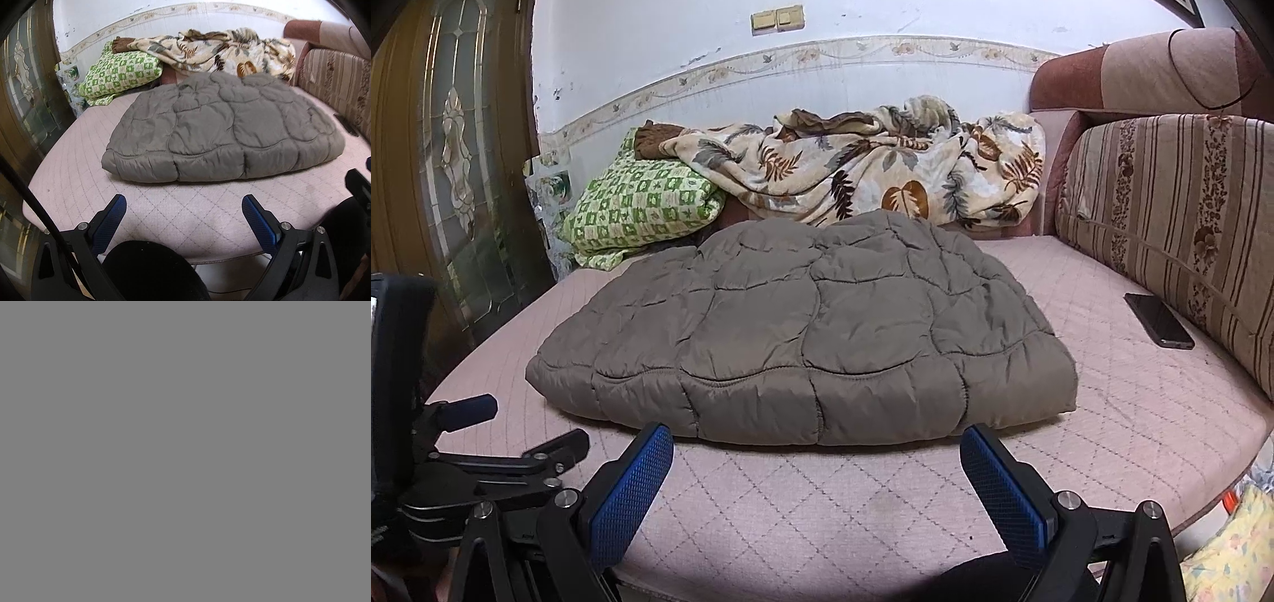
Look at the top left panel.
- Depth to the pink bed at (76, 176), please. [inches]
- ~11.4 inches
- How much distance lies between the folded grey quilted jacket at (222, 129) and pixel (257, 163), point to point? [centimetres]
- ~7.3 centimetres
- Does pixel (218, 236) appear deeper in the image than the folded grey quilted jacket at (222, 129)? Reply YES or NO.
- NO
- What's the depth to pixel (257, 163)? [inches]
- ~7.5 inches
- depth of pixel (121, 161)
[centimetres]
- ~20.7 centimetres
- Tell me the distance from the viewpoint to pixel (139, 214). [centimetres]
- ~21.1 centimetres
